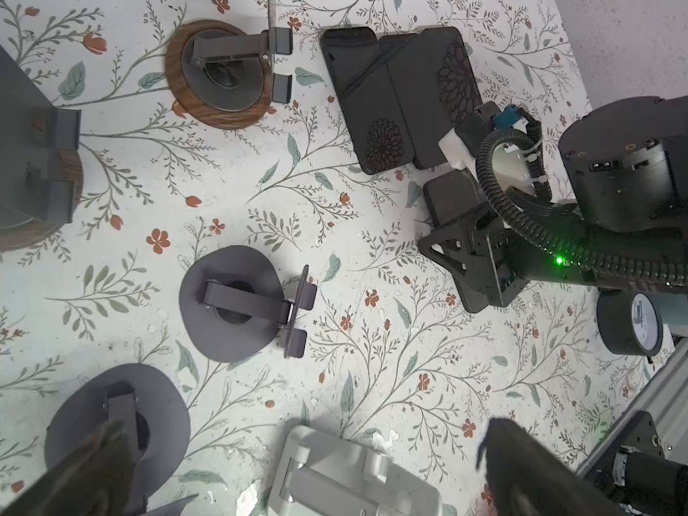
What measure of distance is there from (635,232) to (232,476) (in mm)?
312

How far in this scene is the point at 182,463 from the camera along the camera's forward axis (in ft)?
0.873

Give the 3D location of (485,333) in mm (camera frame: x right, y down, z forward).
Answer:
(156, 79, 443)

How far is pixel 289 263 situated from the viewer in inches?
12.84

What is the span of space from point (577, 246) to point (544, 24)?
52.1 centimetres

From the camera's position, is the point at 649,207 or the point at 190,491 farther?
the point at 190,491

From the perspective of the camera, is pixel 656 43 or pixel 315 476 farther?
pixel 656 43

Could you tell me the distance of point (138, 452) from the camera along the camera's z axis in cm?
24.6

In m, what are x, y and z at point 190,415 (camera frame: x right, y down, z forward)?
(-0.113, 0.107, 0.272)

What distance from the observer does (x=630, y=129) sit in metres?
0.214

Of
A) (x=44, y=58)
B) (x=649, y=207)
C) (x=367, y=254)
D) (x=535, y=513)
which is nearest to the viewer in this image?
(x=535, y=513)

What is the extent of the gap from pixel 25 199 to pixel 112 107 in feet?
0.364

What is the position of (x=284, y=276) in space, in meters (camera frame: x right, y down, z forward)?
(-0.054, 0.014, 0.322)

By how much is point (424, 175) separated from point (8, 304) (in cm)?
38.1

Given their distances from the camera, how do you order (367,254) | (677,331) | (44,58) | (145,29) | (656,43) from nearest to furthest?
(44,58), (145,29), (367,254), (656,43), (677,331)

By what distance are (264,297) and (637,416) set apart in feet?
1.882

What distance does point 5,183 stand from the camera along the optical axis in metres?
0.165

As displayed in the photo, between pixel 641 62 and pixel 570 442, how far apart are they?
566 mm

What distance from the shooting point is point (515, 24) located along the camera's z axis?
1.856 feet

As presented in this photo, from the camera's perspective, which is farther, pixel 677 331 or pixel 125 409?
pixel 677 331

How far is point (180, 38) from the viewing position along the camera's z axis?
29.0cm

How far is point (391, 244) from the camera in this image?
38.8 centimetres

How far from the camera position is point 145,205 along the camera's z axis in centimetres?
26.8
